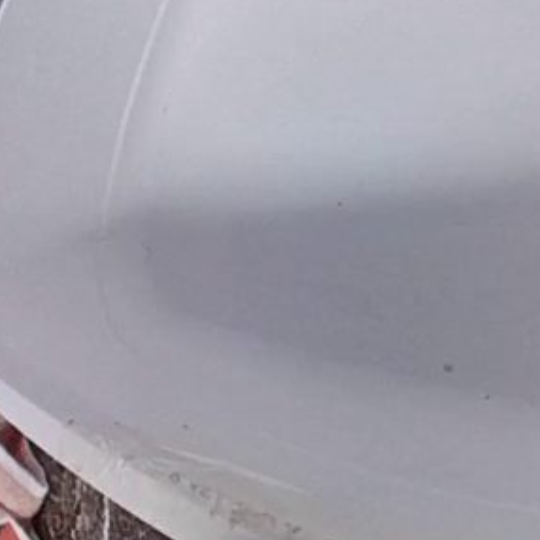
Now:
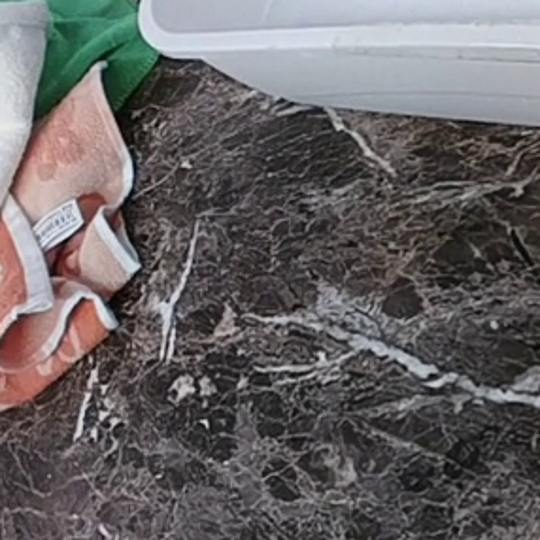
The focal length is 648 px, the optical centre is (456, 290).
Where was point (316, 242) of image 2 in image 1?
hidden
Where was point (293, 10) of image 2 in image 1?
[152, 150]
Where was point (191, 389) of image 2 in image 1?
out of view
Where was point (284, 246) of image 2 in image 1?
hidden
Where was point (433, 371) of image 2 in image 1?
out of view
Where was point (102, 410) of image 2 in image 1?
out of view
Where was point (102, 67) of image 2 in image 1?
out of view
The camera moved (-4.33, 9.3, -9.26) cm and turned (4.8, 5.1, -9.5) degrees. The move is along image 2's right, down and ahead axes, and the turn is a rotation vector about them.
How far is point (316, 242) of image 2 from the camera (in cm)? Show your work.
In image 1: hidden, so can't triangulate
Depth by eye ≈ 26.9 cm
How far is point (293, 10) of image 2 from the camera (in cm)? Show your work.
In image 1: (152, 150)
Lens distortion: too large to triangulate
Depth by eye ≈ 31.7 cm
